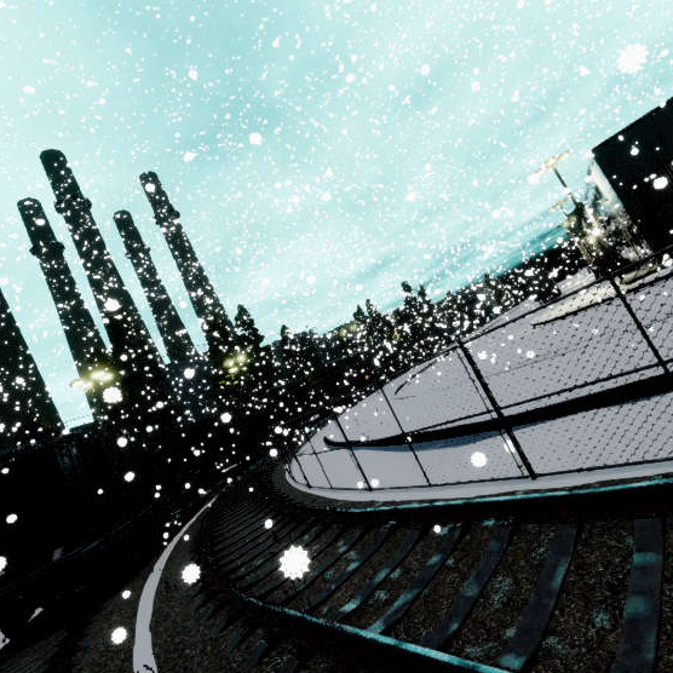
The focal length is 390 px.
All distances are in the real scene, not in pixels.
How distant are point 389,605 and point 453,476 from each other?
337cm

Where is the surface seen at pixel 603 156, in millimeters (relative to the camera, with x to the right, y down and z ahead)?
(15241, -10188, 22270)

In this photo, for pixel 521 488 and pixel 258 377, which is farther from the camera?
pixel 258 377

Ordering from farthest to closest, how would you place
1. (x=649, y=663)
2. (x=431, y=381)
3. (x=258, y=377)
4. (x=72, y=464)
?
(x=258, y=377), (x=431, y=381), (x=72, y=464), (x=649, y=663)

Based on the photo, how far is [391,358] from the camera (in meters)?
51.2

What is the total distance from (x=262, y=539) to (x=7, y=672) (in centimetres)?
588

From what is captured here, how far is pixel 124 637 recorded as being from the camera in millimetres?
4815

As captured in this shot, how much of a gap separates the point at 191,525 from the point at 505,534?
14727mm

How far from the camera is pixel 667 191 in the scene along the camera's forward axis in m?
21.2

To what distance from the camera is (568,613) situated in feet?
9.25

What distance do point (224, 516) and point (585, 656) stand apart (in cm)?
1319

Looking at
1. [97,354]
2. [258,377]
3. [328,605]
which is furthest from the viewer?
[258,377]

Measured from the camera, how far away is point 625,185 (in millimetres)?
21949

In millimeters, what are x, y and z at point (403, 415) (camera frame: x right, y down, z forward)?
(2708, 3269, 15660)

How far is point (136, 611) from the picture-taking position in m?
8.19

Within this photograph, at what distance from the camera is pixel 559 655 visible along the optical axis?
99.8 inches

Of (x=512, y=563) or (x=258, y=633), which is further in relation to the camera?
(x=258, y=633)

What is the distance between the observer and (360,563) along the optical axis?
200 inches

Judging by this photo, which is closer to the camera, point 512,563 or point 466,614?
point 466,614

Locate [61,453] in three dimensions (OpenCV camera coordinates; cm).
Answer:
(-768, 330, 1075)

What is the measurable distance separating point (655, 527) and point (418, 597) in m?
2.18

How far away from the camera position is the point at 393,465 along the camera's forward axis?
9.75 metres

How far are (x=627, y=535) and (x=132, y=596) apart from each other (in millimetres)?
10778
